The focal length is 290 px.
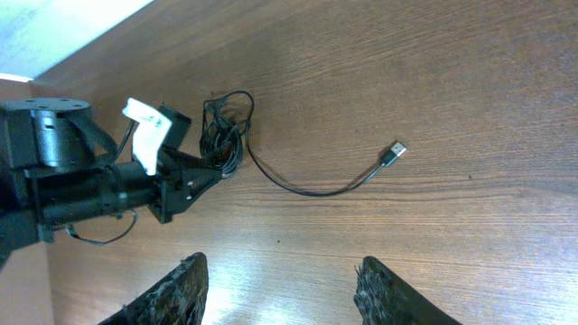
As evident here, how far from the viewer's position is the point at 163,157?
1.163 feet

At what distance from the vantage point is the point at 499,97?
11.72 inches

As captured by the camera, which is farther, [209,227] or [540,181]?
[209,227]

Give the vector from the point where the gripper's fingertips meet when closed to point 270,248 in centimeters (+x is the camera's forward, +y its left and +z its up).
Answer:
(35.6, 2.4, -9.9)

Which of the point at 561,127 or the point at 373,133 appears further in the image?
the point at 373,133

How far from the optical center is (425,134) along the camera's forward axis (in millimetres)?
334

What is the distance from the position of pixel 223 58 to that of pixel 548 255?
0.492 m

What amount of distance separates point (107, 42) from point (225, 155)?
1.503ft

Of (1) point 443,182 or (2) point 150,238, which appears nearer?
(1) point 443,182

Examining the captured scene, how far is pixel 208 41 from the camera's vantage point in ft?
1.652

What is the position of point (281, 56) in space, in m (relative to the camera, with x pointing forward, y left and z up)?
(0.429, 0.007, 0.155)

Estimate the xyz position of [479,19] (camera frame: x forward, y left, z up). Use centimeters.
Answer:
(30.5, -20.2, 15.0)

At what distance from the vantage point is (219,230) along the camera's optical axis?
0.505m

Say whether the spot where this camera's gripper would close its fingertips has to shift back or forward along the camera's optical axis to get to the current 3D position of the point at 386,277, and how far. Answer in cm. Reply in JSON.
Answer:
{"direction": "back", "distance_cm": 1.9}

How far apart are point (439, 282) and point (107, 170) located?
15.39 inches

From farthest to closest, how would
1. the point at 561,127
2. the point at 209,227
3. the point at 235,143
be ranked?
the point at 209,227 → the point at 235,143 → the point at 561,127

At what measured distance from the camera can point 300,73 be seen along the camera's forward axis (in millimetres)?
414

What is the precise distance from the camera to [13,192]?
258 millimetres

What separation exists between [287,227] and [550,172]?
30.8 cm

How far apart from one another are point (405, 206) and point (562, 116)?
0.170m

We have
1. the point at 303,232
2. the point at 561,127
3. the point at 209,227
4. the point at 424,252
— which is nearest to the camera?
the point at 561,127

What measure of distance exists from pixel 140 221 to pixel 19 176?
0.387 m

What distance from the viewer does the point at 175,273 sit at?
3.00 inches

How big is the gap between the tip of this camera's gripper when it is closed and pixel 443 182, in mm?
292

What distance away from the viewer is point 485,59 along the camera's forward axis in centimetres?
30.3

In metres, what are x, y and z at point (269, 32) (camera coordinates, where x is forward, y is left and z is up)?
(0.439, 0.025, 0.195)

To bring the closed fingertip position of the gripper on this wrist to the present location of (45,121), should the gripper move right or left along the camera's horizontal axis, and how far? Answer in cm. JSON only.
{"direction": "left", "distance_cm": 21.5}
